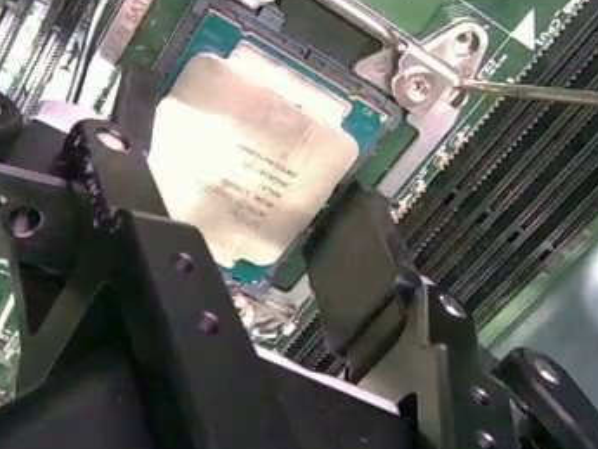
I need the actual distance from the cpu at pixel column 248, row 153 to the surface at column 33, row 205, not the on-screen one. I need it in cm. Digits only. 6.0
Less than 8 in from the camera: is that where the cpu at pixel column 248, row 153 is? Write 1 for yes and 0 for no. 1
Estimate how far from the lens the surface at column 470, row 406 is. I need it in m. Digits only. 0.095
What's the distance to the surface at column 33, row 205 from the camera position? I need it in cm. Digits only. 9.8
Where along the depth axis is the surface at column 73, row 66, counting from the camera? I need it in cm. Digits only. 14.0
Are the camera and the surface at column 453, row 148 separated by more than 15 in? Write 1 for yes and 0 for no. 0
